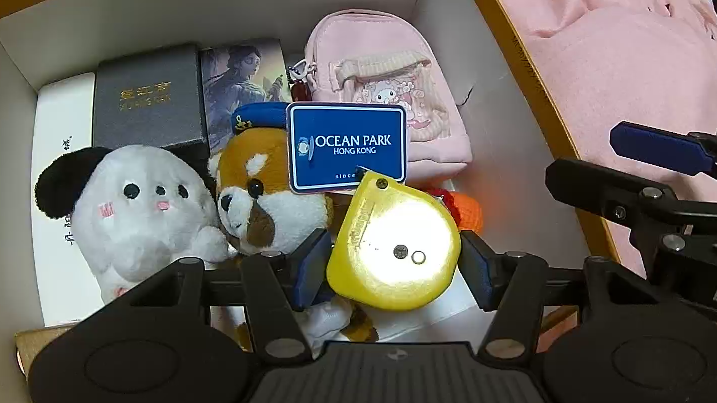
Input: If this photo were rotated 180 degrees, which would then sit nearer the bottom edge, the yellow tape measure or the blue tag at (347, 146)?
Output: The blue tag
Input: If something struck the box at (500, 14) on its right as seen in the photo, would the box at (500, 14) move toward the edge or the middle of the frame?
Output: The middle
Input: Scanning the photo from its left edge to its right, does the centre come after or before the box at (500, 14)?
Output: Before
